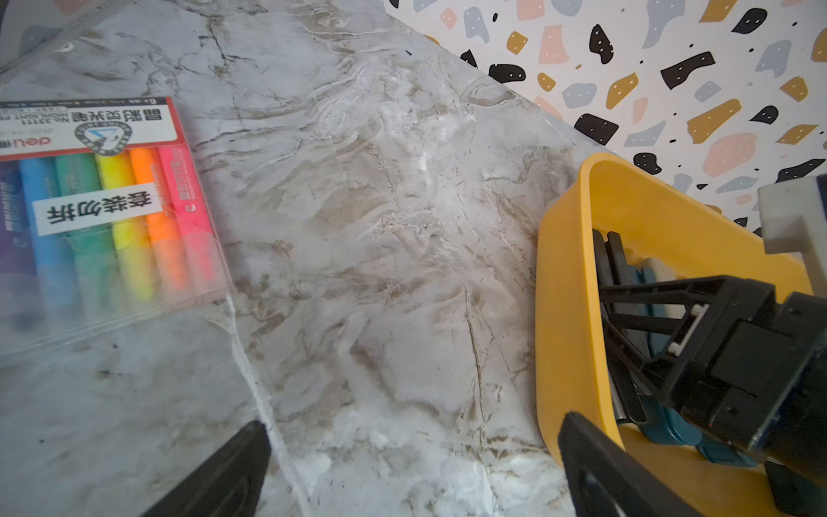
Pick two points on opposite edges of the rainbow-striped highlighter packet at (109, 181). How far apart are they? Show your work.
Actual size ≈ 13.1 cm
Endpoints: (107, 99), (115, 327)
Size in pixels = √((115 − 107)² + (327 − 99)²) = 228 px
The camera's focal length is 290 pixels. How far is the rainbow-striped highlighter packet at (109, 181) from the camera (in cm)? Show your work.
Distance from the camera = focal length × actual size / size in pixels = 290 × 13.1 / 228 = 16.7 cm
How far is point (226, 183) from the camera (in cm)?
19.8
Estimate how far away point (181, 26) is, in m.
0.234
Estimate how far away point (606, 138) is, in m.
0.403
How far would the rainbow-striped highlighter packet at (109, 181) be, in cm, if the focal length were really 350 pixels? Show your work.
Distance from the camera = focal length × actual size / size in pixels = 350 × 13.1 / 228 = 20.1 cm
